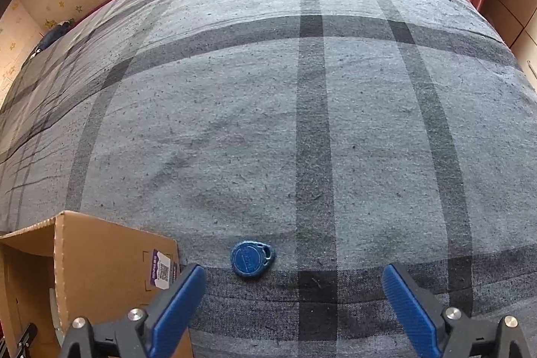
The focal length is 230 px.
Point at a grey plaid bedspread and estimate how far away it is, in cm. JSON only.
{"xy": [320, 101], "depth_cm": 19.6}
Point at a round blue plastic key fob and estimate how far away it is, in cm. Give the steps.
Location: (250, 257)
Opposite edges: (252, 241), (252, 277)
Apparent span = 277 - 241 = 36 px
Physical span ≈ 2.6 cm
Depth = focal length · physical span / apparent span = 230 · 2.6 / 36 = 16.6 cm
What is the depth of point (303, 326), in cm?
15.0
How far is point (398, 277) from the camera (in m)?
0.09
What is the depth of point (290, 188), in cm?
17.7
